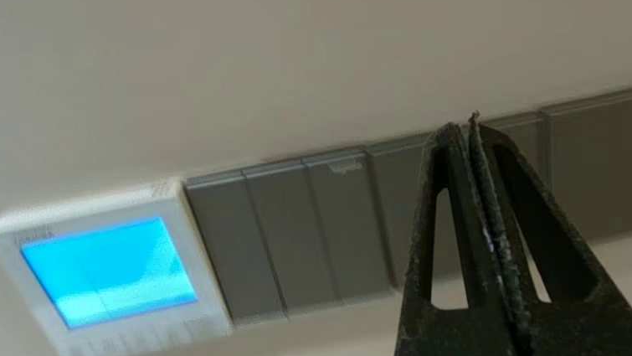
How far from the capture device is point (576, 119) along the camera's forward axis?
243 mm

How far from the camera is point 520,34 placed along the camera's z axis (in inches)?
9.12

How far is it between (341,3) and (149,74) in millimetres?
88

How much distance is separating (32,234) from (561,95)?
25.4 cm

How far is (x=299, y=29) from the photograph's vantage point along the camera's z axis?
0.759 feet

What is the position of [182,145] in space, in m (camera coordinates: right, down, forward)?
(-0.060, -0.015, 0.259)

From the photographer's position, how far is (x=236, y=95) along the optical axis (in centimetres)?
24.7

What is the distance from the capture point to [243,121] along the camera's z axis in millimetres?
254

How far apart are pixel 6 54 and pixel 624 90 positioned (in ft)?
0.903

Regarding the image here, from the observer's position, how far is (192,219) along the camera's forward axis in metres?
0.266

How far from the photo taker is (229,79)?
244 mm

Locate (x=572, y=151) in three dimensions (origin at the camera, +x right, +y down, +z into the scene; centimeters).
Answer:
(12.6, -1.3, 25.0)

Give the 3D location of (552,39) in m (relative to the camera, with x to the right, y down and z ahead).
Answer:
(0.108, -0.063, 0.233)

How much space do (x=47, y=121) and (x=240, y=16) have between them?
98mm

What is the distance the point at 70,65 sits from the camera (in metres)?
0.241

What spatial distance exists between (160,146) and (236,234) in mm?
55

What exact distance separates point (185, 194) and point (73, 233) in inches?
2.08

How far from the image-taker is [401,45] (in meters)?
0.235
